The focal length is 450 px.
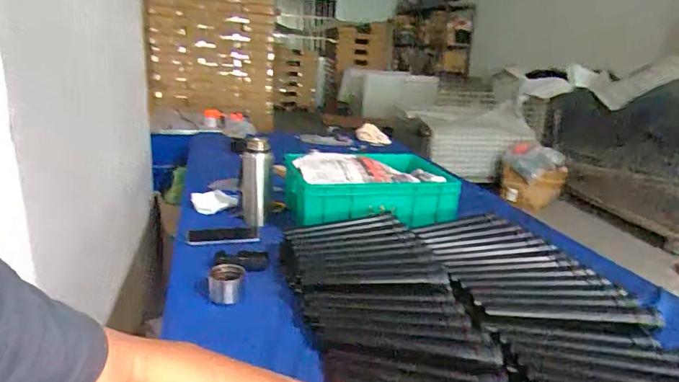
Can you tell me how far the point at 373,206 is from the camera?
1049 mm

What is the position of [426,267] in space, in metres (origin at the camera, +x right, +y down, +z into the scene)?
(0.152, 0.133, 0.790)

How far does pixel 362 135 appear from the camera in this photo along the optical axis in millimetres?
2048

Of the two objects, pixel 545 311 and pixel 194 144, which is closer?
pixel 545 311

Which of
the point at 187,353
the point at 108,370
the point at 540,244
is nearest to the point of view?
the point at 108,370

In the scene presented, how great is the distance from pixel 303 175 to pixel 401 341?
1.779 feet

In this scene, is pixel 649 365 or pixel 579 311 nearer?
pixel 649 365

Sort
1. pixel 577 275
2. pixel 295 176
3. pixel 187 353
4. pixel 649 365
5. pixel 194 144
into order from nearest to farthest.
pixel 187 353 → pixel 649 365 → pixel 577 275 → pixel 295 176 → pixel 194 144

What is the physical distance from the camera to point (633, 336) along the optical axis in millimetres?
651

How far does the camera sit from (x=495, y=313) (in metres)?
0.714

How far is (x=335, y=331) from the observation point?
69.3 centimetres

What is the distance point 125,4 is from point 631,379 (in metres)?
1.511

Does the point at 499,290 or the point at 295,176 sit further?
the point at 295,176

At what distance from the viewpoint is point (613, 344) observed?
0.647 meters

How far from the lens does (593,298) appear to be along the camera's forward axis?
72.4 cm

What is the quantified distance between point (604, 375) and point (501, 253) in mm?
319

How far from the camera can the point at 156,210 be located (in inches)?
69.24

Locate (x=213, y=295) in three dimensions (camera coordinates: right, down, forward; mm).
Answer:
(-212, 176, 757)

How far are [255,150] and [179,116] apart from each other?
4.736 feet

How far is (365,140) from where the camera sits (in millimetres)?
2064

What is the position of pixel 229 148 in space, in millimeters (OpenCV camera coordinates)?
(-433, -166, 1774)

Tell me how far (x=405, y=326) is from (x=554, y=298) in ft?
0.867

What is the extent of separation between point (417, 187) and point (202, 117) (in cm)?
140.9
